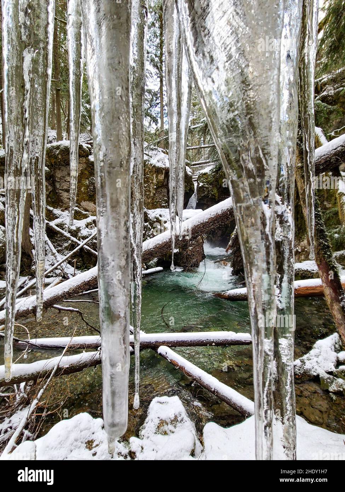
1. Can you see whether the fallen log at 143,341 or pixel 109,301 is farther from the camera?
the fallen log at 143,341
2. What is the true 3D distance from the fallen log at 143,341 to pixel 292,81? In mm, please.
2945 mm
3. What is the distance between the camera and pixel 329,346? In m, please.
3.327 m
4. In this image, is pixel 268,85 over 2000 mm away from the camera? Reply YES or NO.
NO
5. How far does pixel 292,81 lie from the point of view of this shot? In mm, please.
1011 mm
